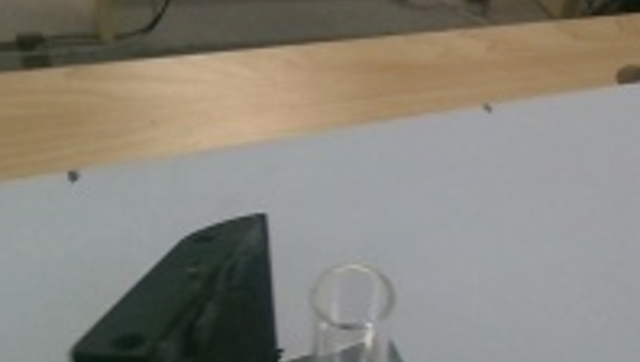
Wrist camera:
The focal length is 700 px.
the spot at pixel column 538, row 337 distance from lens:
25.7 centimetres
the spot at pixel column 286, row 59 depth from viewpoint:
41.5 centimetres
Euclidean the spot at pixel column 538, row 337–the spot at pixel column 88, row 117:
23.4 centimetres
farther from lens, the spot at pixel column 88, row 117 or the spot at pixel column 447, row 360:
The spot at pixel column 88, row 117
distance camera to the spot at pixel column 360, row 289:
12.6 centimetres
the spot at pixel column 570, row 166 range from camera:
33.8 centimetres
